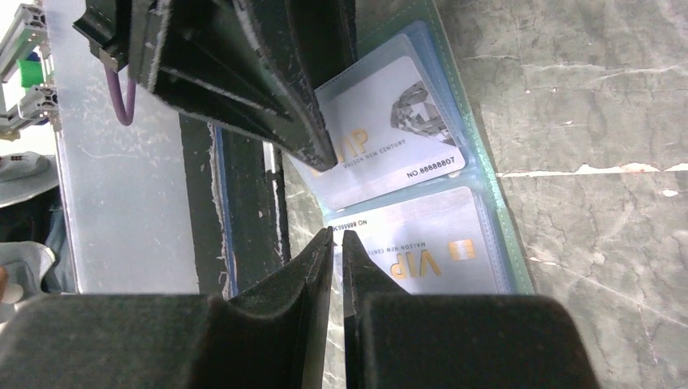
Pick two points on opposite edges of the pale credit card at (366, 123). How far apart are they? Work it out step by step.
Real size ≈ 5.4 cm
Endpoints: (354, 85), (389, 191)
Size in pixels = √((389 − 354)² + (191 − 85)²) = 112 px
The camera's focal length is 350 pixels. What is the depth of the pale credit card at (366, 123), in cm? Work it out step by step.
Distance = focal length × real size ÷ size in pixels = 350 × 5.4 ÷ 112 = 16.9 cm
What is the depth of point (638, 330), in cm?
12.7
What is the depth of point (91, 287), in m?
0.541
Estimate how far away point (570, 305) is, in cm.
13.9
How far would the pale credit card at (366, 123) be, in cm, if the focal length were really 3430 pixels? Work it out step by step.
Distance = focal length × real size ÷ size in pixels = 3430 × 5.4 ÷ 112 = 165.4 cm
